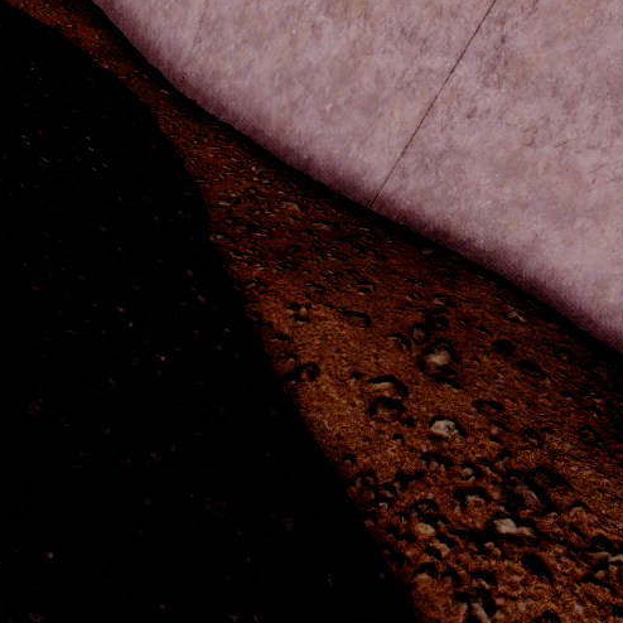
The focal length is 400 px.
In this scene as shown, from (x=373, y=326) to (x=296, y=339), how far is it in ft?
1.52

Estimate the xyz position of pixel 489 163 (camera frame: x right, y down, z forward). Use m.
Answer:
(1.39, -1.16, 3.22)

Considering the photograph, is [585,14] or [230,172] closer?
[585,14]

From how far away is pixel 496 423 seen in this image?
190 cm

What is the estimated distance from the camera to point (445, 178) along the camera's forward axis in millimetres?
3444

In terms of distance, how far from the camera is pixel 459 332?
2406 mm

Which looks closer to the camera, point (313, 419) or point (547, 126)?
point (313, 419)

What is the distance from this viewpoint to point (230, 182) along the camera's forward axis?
386 cm

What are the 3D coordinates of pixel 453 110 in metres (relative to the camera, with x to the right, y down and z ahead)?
(1.16, -1.66, 3.38)

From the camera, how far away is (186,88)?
587 cm

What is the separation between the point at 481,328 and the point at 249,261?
1536mm

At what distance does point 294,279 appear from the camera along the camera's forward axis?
2635mm

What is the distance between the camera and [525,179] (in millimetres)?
3063

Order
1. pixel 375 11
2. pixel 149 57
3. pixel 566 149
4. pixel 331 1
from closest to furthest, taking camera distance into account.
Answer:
1. pixel 566 149
2. pixel 375 11
3. pixel 331 1
4. pixel 149 57

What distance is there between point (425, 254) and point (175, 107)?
4.15 meters

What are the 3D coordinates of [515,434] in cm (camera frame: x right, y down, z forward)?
(92, 56, 187)

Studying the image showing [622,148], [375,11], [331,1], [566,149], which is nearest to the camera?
[622,148]

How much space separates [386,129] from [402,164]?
398 millimetres

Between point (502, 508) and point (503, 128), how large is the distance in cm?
275

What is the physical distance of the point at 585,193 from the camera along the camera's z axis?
9.29 feet

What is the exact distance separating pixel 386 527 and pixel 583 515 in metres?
0.75

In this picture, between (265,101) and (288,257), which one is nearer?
(288,257)

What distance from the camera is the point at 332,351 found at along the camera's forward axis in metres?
2.17
